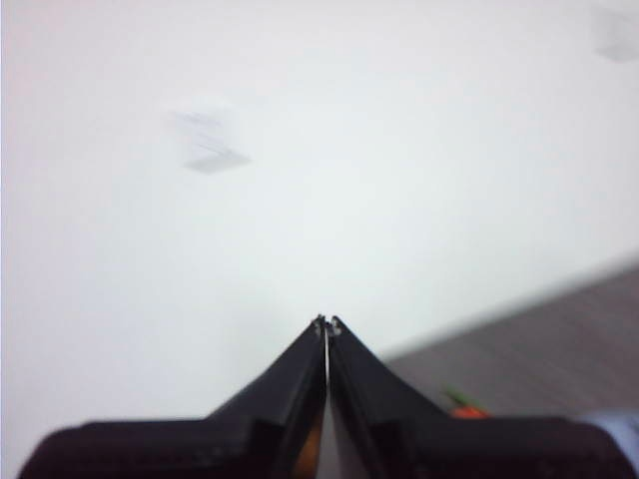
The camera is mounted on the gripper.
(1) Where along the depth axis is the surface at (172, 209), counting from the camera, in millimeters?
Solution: 747
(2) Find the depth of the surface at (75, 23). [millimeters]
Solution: 660
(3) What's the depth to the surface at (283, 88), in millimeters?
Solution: 755
